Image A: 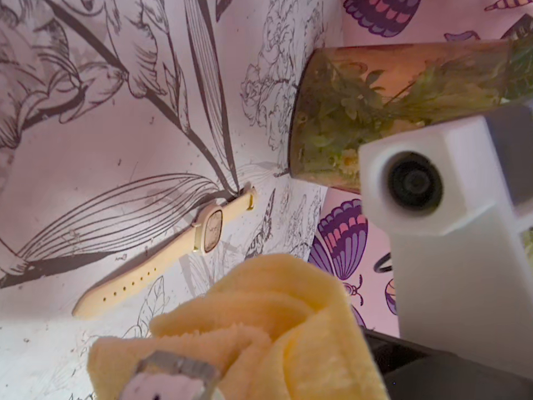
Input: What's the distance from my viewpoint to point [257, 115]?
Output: 33.6 cm
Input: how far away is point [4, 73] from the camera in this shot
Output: 10.4 cm
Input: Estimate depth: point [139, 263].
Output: 20.0 cm
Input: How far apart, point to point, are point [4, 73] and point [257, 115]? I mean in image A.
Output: 24.4 cm
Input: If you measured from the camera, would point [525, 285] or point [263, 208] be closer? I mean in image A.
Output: point [525, 285]
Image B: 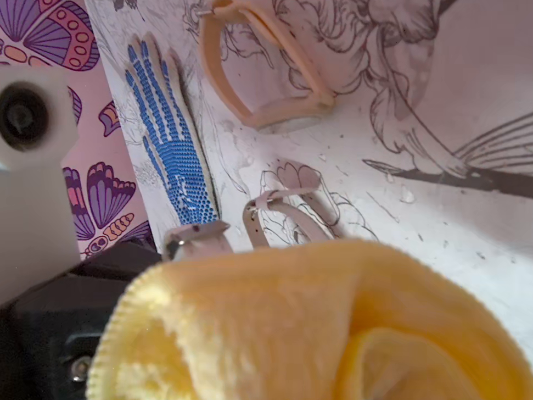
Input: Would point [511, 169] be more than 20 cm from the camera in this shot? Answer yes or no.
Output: no
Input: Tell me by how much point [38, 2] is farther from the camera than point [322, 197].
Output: 25.6 cm
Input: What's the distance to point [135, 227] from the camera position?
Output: 65.5 cm
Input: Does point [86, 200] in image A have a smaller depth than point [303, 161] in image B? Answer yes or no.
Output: yes
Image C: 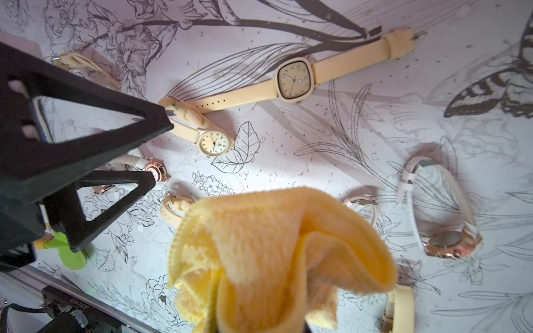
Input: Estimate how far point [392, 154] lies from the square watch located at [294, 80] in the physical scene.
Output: 10.7 cm
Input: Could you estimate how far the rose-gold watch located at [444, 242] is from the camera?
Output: 15.2 cm
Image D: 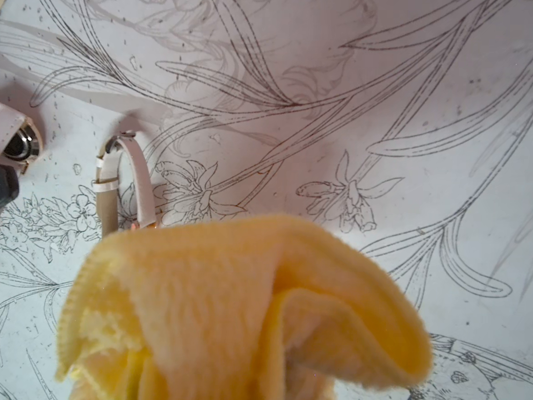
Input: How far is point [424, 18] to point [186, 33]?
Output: 10.1 cm
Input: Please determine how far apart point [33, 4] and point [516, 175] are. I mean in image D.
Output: 24.2 cm
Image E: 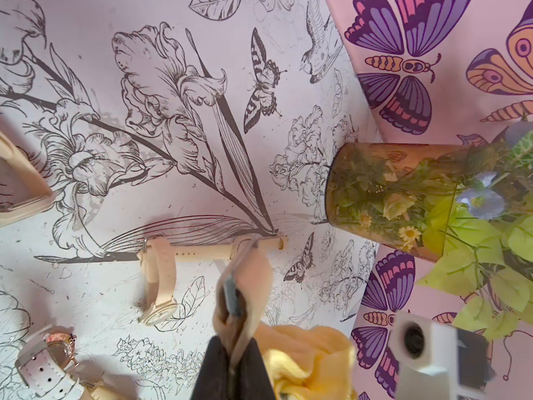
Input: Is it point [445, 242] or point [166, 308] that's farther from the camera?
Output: point [445, 242]
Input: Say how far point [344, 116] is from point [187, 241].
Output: 33.3 cm
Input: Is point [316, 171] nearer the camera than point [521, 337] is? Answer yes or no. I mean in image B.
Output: no
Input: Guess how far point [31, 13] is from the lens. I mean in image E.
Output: 14.6 cm
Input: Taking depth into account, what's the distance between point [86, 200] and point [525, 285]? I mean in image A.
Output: 15.5 cm
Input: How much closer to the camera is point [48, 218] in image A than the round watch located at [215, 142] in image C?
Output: 6.9 cm
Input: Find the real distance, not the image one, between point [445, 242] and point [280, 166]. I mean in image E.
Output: 22.8 cm
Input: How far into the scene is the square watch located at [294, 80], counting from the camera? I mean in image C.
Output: 16.8 cm
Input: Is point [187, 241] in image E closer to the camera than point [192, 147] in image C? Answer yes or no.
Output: no
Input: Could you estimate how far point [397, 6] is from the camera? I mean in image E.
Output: 38.8 cm
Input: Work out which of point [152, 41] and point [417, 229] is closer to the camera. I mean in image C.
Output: point [417, 229]
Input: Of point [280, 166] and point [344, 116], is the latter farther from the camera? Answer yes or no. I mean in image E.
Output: yes
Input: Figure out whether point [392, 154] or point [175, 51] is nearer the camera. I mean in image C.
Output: point [392, 154]
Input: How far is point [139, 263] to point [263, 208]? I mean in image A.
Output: 22.1 cm
